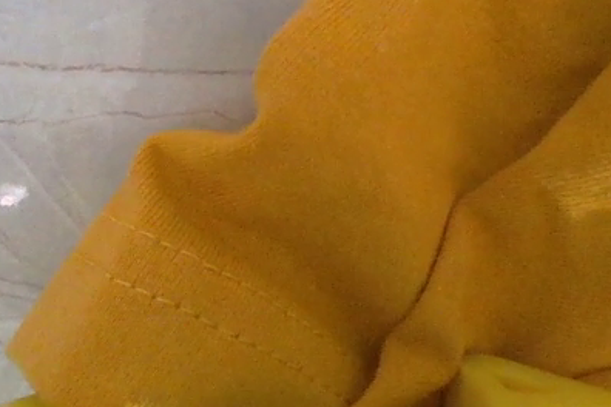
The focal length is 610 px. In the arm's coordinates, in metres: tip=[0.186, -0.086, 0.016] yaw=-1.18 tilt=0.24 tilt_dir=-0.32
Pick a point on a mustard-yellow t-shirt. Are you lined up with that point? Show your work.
Mustard-yellow t-shirt: at (520, 94)
Where the gripper would land: (315, 385)
Gap right in the image ≈ 0.028 m
Gap up in the image ≈ 0.045 m
Image right, in the arm's axes = (cos(yaw), sin(yaw)) = (cos(-1.18), sin(-1.18)) = (0.381, -0.925)
Image up, in the arm's axes = (-sin(yaw), cos(yaw)) = (0.925, 0.381)
Move = gap right * image right + gap up * image up = 0.028 * (0.381, -0.925) + 0.045 * (0.925, 0.381) = (0.052, -0.009) m
New position = tip + move = (0.186, -0.086) + (0.052, -0.009) = (0.238, -0.095) m
Length of the move = sqrt(0.052^2 + (-0.009)^2) = 0.053 m
Lined up (within 0.02 m)? 0.053 >= 0.02, so no
